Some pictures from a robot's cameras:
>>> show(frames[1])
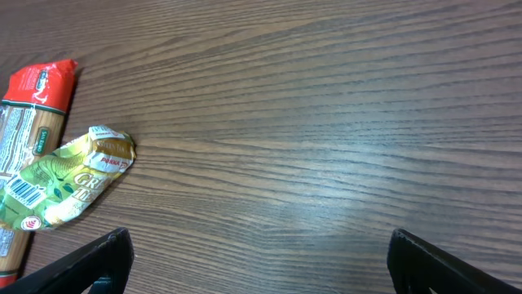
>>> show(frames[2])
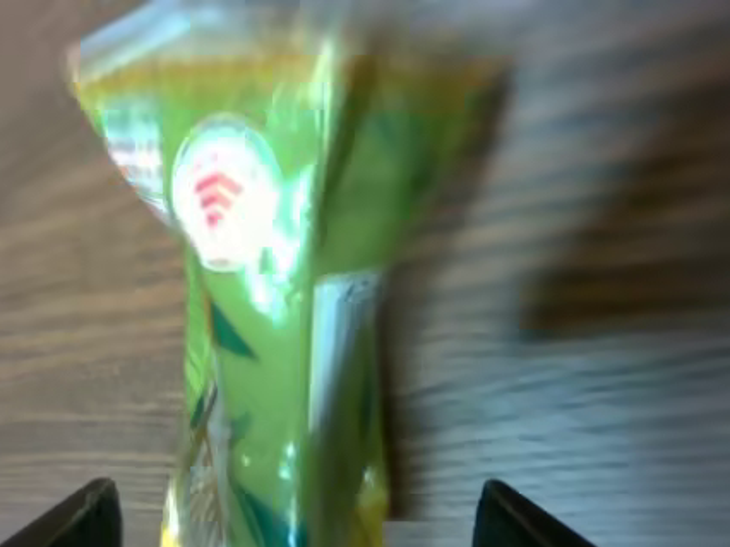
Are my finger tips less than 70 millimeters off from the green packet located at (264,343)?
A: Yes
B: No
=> A
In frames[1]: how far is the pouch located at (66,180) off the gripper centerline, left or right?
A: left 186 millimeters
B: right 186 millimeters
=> A
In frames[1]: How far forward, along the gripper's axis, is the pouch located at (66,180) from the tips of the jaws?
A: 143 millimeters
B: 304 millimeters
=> A
